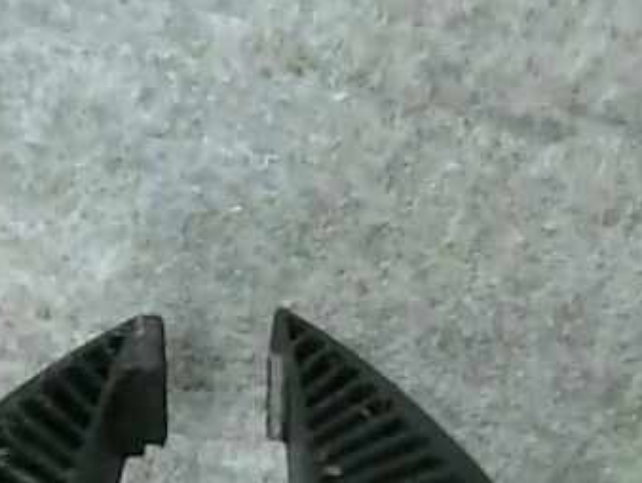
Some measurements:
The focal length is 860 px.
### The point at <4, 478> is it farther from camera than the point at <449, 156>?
no

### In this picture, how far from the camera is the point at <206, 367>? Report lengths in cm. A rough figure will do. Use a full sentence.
From the viewpoint of this photo, the point at <206, 367> is 13 cm away.

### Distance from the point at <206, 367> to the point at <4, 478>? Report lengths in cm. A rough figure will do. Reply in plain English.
Straight-line distance, the point at <4, 478> to the point at <206, 367>: 5 cm.

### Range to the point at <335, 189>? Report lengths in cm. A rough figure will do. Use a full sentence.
The depth at the point at <335, 189> is 13 cm.

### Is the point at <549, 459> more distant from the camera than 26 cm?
no

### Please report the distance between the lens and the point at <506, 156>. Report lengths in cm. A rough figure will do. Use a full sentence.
From the viewpoint of this photo, the point at <506, 156> is 14 cm away.

